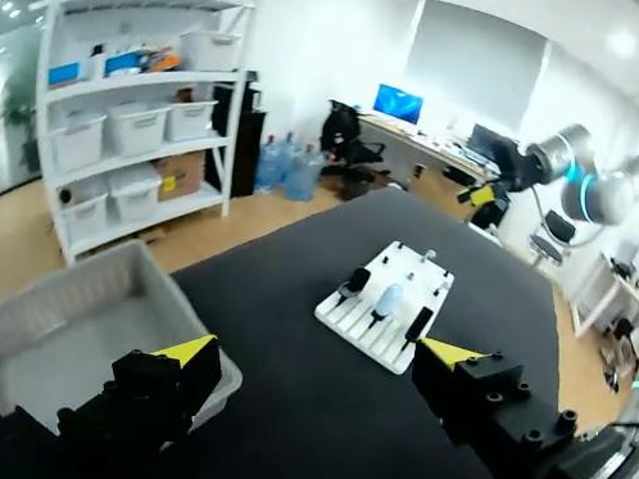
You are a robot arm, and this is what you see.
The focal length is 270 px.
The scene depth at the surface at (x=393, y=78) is 2.67 metres.
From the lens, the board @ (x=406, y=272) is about 0.51 metres away.
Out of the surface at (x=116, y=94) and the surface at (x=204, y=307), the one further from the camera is the surface at (x=116, y=94).
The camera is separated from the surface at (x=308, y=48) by 2.00 metres.
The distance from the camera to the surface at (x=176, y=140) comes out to 1.34 metres.
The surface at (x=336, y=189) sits 2.65 metres from the camera.
